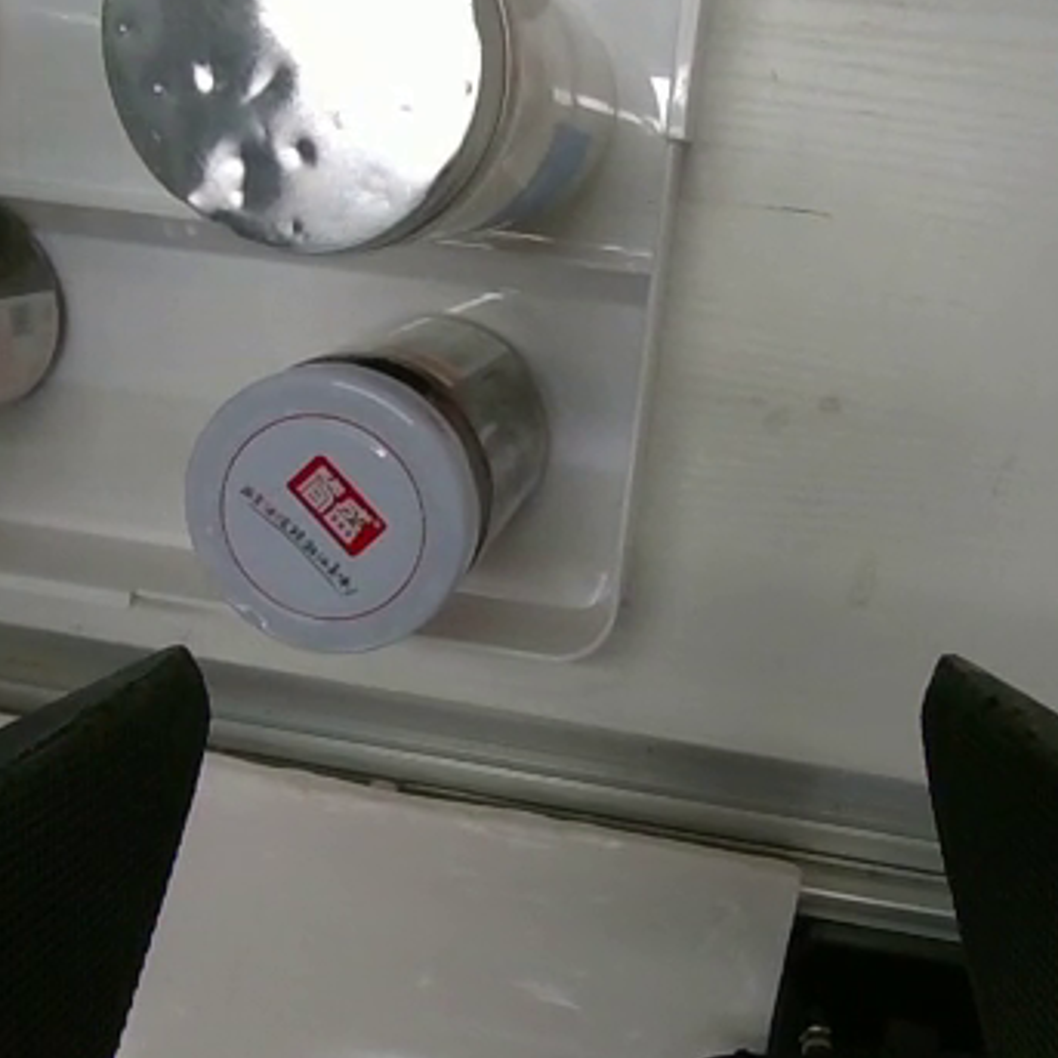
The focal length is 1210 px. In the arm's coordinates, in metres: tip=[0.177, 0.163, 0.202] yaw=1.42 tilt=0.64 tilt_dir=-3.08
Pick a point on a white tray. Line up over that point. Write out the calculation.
White tray: pixel (50, 491)
Spot straight below the gripper: (701, 431)
Offset right in the image ≈ -0.195 m
Offset up in the image ≈ -0.024 m
Image right, in the arm's axes = (cos(yaw), sin(yaw)) = (cos(1.42), sin(1.42)) = (0.150, 0.989)
Image up, in the arm's axes = (-sin(yaw), cos(yaw)) = (-0.989, 0.150)
Move = offset right × image right + offset up × image up = -0.195 × (0.150, 0.989) + (-0.024) × (-0.989, 0.150) = (-0.006, -0.196) m
New position = tip + move = (0.177, 0.163) + (-0.006, -0.196) = (0.171, -0.033) m
Length of the move = √((-0.006)² + (-0.196)²) = 0.196 m
Lined up already (within 0.02 m)? 0.196 ≥ 0.02, so no
